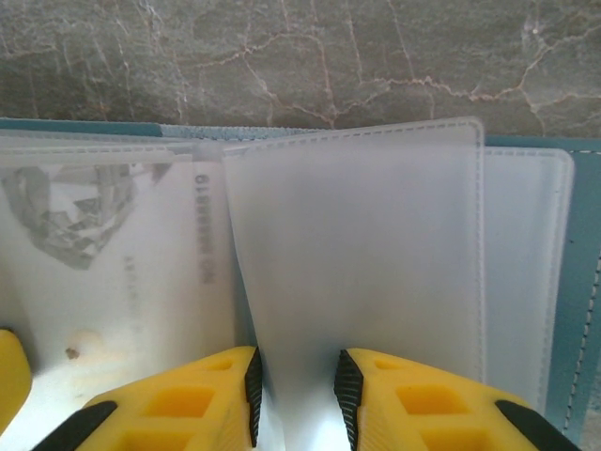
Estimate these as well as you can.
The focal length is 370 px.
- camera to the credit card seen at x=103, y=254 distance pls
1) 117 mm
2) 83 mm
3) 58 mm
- 2
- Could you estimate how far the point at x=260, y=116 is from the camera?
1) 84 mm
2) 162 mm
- 1
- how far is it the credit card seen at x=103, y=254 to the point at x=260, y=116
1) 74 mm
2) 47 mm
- 2
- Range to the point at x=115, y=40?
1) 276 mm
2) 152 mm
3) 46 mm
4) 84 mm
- 4
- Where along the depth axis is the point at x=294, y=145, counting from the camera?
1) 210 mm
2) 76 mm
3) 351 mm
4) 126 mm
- 2
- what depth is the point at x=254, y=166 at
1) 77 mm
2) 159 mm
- 1
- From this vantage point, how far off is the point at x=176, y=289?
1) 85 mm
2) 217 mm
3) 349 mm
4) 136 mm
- 1
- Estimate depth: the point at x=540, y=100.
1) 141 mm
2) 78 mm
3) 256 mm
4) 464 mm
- 2
